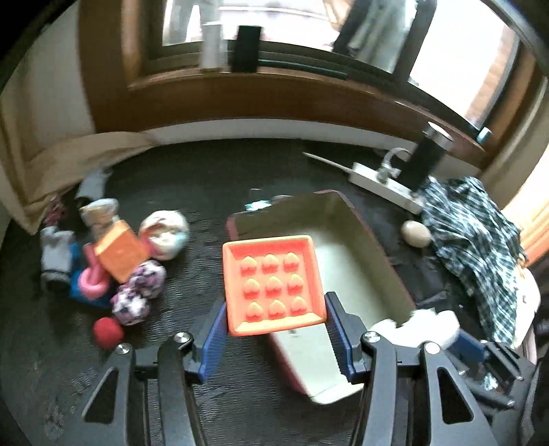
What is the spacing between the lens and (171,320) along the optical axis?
0.747 feet

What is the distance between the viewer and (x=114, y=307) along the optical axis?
18.8 cm

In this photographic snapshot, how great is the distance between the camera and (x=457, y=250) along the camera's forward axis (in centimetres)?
33.1

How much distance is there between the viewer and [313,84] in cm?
35.5

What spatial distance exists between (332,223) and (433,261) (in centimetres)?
23.8

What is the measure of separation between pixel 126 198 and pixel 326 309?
380 mm

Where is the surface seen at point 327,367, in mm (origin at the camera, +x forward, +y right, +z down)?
(226, 63, 157)

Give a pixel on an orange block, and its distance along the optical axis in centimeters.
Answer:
(118,252), 20.4 centimeters

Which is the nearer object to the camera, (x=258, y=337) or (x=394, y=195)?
(x=258, y=337)

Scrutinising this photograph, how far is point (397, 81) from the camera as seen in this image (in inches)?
16.85

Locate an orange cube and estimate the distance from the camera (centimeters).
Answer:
(272, 285), 11.3 centimeters

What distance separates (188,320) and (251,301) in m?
0.169

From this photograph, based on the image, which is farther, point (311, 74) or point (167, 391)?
point (311, 74)

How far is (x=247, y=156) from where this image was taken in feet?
1.327

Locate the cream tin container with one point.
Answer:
(346,261)

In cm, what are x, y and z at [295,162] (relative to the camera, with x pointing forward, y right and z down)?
(40.7, 3.7, -16.0)

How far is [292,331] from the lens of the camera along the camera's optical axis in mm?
245

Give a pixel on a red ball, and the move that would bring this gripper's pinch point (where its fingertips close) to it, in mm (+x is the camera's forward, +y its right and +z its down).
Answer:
[108, 331], offset (41, -198, 71)

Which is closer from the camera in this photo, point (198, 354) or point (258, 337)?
point (198, 354)

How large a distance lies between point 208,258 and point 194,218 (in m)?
0.074

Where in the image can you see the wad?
[425,326]

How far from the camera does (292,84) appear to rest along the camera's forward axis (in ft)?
1.145
